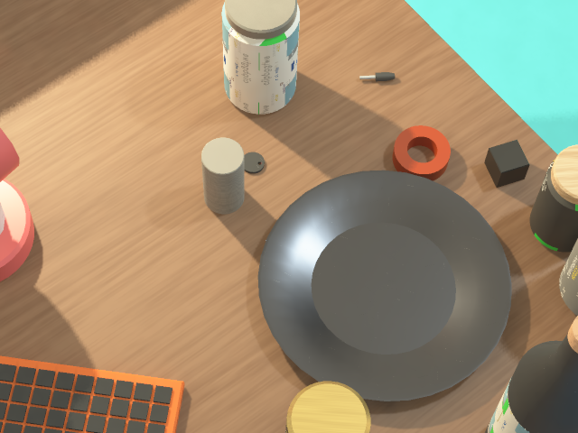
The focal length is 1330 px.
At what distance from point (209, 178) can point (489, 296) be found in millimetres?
303

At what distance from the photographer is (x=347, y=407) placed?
1171 mm

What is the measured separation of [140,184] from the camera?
1394 mm

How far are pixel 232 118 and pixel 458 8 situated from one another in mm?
1050

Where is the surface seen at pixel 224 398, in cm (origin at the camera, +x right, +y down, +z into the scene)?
(-6.2, 17.6, 128.7)

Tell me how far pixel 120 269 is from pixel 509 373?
1.319 feet

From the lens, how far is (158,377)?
51.00 inches

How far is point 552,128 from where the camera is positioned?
89.38 inches

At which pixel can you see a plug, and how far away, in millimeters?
(379, 77), 1453 millimeters

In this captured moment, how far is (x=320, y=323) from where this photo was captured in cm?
132.1

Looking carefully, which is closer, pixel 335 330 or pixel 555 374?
pixel 555 374

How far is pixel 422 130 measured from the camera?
1411mm

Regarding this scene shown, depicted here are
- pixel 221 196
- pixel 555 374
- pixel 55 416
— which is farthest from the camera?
pixel 221 196

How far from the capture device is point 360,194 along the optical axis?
4.527ft

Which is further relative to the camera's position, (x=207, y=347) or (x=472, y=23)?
(x=472, y=23)

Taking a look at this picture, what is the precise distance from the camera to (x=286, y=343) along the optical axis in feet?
4.25

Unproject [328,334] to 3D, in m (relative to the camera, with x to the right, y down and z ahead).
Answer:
(0.039, 0.116, 1.315)

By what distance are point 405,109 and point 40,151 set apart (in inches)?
15.49
